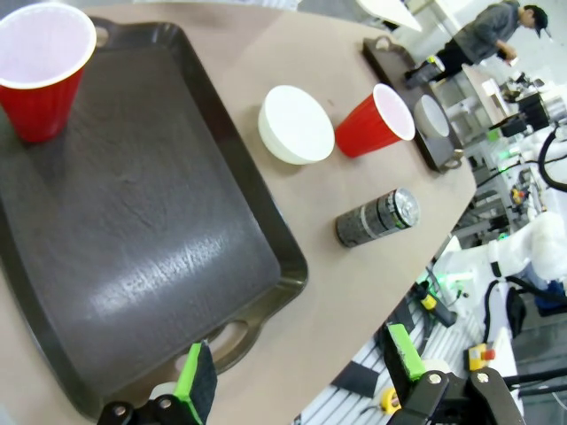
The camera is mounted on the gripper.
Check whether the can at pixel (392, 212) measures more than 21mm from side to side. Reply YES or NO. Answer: YES.
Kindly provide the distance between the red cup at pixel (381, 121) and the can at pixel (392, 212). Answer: About 147mm, straight-line.
